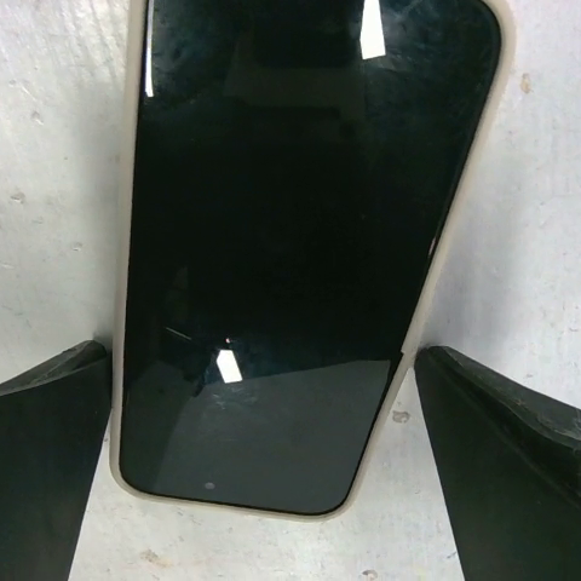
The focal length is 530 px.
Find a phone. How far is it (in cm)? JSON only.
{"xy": [304, 102], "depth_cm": 11.0}
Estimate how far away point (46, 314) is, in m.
0.144
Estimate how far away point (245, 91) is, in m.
0.109
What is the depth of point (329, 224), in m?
0.123
